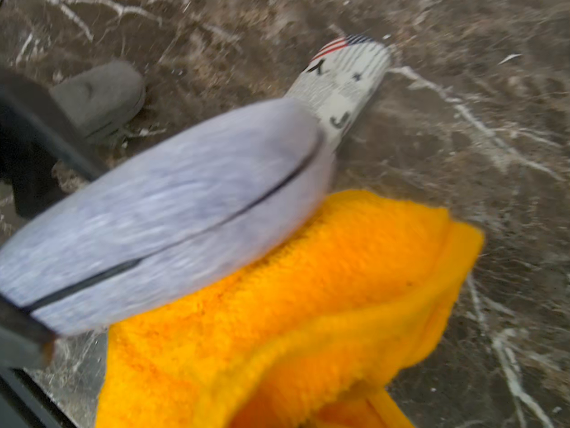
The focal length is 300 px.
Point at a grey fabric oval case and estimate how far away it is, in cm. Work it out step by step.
Position in the image: (194, 208)
Edge pixels: (129, 160), (196, 289)
Span in pixels = √((196 − 129)² + (289 − 160)²) = 145 px
Physical span ≈ 3.2 cm
Distance from the camera = focal length × physical span / span in pixels = 300 × 3.2 / 145 = 6.6 cm
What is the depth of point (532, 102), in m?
0.246
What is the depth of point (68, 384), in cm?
26.2
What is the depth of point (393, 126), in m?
0.262
